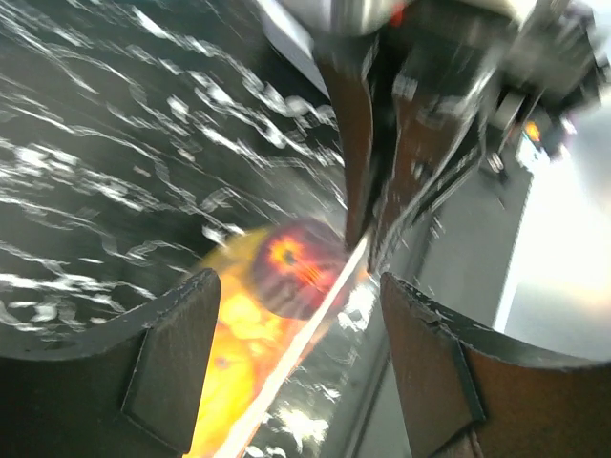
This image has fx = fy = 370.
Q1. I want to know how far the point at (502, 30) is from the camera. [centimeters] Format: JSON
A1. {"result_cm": 9.3}

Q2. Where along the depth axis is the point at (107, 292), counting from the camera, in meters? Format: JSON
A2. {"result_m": 0.361}

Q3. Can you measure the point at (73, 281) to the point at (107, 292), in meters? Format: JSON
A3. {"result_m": 0.032}

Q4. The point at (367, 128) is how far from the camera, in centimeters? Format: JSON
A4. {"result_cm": 13.6}

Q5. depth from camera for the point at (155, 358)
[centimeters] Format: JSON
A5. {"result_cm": 8.5}

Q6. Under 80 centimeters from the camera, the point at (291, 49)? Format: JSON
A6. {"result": true}

